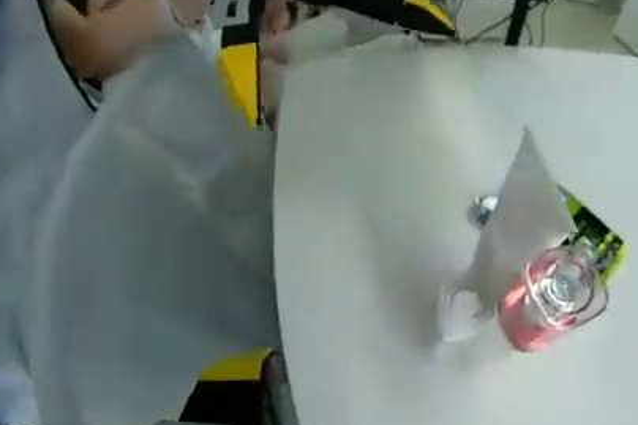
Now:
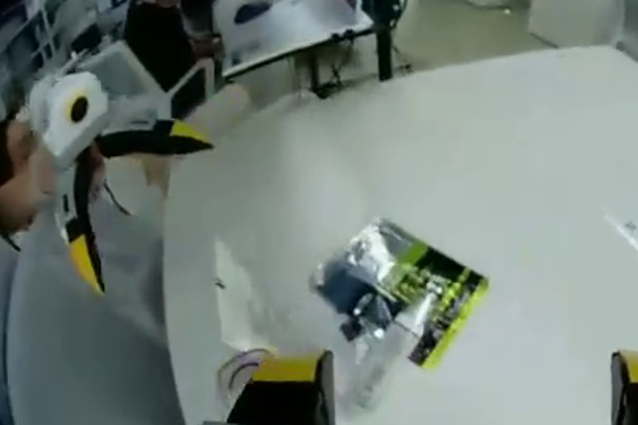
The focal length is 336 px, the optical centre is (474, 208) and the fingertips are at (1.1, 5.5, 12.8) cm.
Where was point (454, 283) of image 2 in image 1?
[602, 242]
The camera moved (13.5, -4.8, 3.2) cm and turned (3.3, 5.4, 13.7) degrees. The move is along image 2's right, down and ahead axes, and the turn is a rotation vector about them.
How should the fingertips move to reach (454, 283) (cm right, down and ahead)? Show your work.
In image 1: (602, 242)
Lens distortion: small
Corrected for the turn = (602, 242) rotated by (-3.3, -5.4, -13.7) degrees = (574, 233)
Disparity in x = 574 − 454 = 120 px
Pixels from centre = 574 − 474 = 100 px
Depth = (focal length × move right − pixels from centre × move ahead) ÷ disparity = (336 × 13.5 − 100 × 3.2) ÷ 120 = (4536 − 320) ÷ 120 = 4216 ÷ 120 = 35.1 cm
Right of the camera ≈ -2.2 cm
Down from the camera ≈ 8.0 cm
From the fingertips = (right, down, depth) − fingertips = (-2.2, 8.0, 35.1) − (1.1, 5.5, 12.8) = (-3.3, 2.5, 22.3) cm
Between the fingers? no
